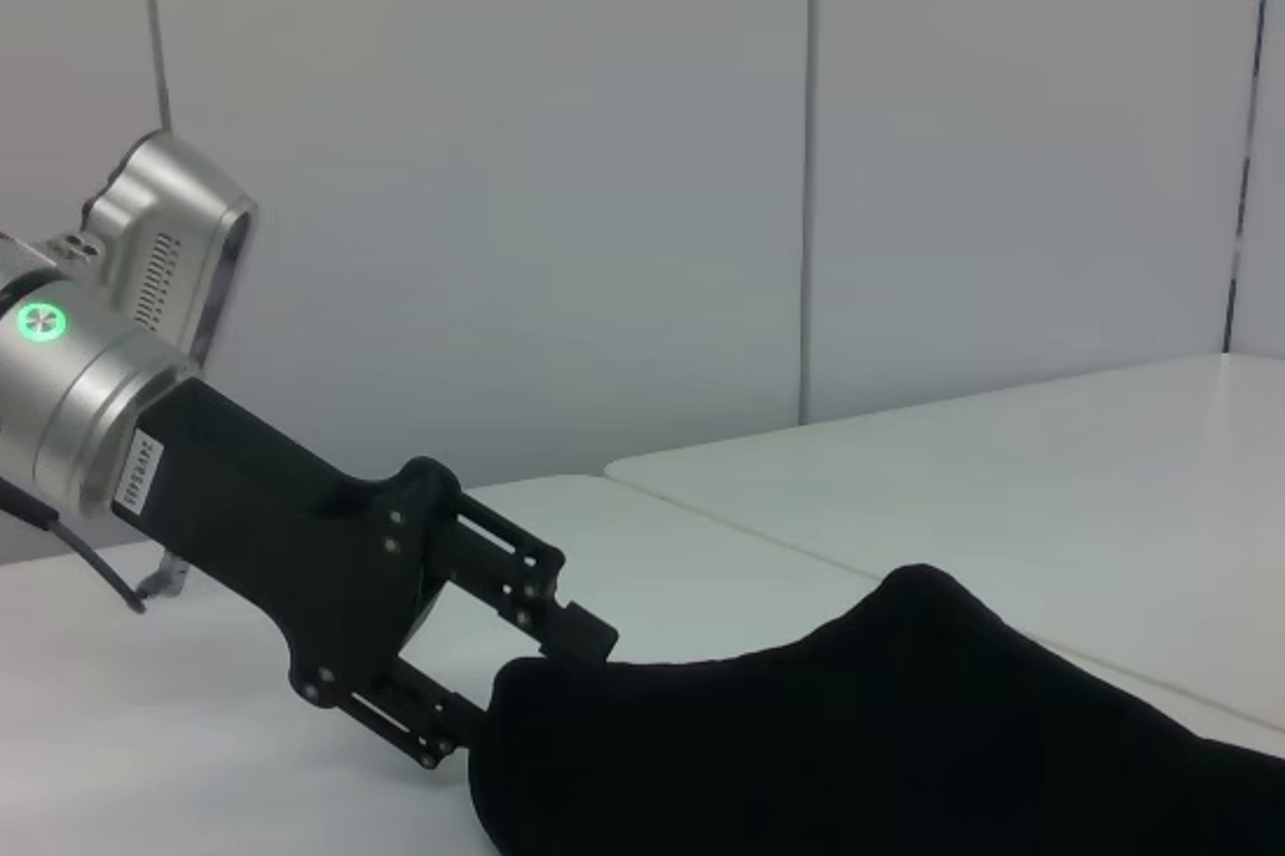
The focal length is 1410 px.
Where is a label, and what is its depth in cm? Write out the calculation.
Location: (139, 471)
Opposite edges: (127, 508), (150, 437)
Size in the image = sqrt((150 - 127)**2 + (508 - 437)**2) = 75 px
Actual size ~ 2.2 cm
Distance from the camera = focal length * actual size / size in the image = 1410 * 2.2 / 75 = 41.4 cm
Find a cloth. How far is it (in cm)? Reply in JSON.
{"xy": [888, 845], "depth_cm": 40.3}
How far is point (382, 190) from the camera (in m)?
0.79
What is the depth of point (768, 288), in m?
0.92
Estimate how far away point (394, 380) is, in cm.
82.5
